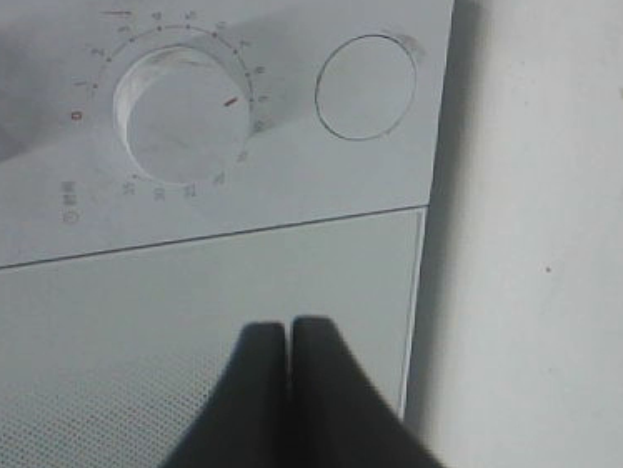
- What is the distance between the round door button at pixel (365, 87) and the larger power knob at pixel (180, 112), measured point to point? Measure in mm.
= 67
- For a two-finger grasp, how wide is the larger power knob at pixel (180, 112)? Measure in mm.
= 36
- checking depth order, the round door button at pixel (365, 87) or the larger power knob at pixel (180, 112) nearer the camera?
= larger power knob
